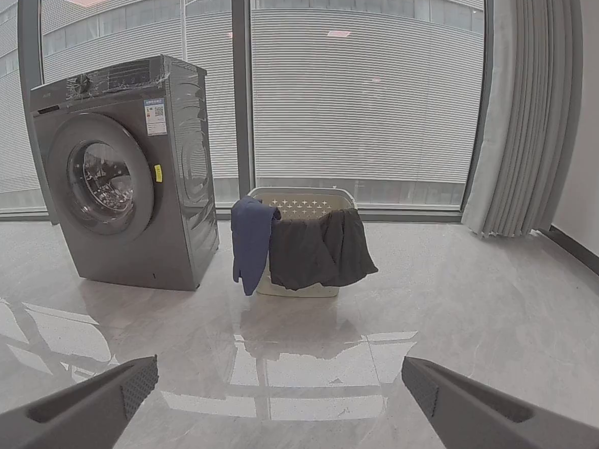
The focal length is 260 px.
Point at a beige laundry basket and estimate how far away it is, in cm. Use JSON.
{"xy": [297, 202], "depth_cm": 105.6}
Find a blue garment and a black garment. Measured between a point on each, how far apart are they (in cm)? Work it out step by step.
Blue garment: at (253, 218), depth ≈ 79.7 cm
Black garment: at (324, 251), depth ≈ 81.1 cm
Gap in the image plane ≈ 24.1 cm
Depth gap = 81.1 − 79.7 = 1.4 cm
Straight-line distance = √(gap in the image plane² + depth gap²) = √(24.1² + 1.4²) = 24.1 cm
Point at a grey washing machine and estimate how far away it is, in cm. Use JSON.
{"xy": [122, 135], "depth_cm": 70.6}
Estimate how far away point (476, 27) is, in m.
1.101
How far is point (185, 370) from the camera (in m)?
0.678
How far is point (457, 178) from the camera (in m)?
1.523
